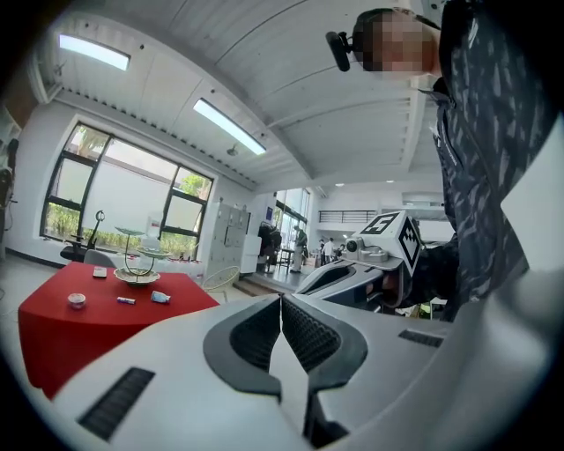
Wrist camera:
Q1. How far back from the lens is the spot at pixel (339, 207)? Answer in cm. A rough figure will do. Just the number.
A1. 509

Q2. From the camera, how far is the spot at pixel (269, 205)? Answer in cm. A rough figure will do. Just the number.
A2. 476

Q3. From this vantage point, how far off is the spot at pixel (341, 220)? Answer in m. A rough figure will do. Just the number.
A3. 4.90

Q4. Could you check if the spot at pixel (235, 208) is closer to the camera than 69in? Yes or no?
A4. No.

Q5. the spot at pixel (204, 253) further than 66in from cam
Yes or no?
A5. Yes.

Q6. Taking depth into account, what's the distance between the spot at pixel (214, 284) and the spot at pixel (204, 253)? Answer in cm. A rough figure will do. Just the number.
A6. 76

